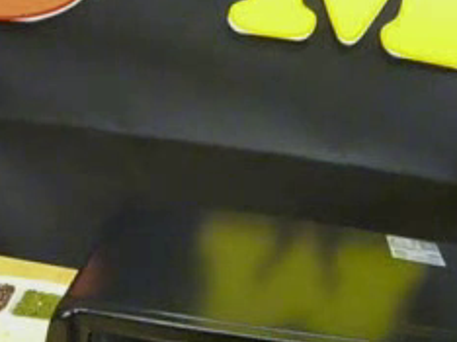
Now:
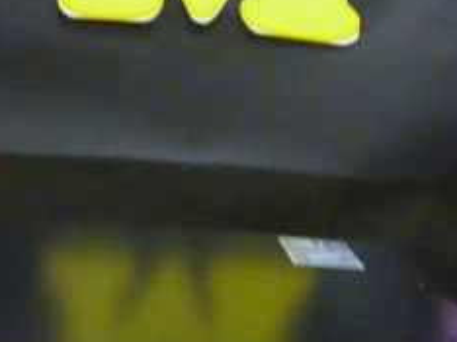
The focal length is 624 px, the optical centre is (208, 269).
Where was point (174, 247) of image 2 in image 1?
[308, 232]
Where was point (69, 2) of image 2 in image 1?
[237, 20]
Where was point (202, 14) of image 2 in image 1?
[347, 37]
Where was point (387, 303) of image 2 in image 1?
out of view
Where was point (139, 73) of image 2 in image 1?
[292, 82]
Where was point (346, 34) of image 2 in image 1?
out of view
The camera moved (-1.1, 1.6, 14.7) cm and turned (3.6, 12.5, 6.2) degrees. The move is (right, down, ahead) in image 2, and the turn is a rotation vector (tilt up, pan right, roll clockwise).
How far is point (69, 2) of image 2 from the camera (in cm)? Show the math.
Match in image 1: (237, 20)
Lens distortion: too large to triangulate
Depth ≈ 59.5 cm
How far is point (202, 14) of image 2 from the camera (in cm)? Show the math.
Match in image 1: (347, 37)
Lens distortion: too large to triangulate
Depth ≈ 63.1 cm
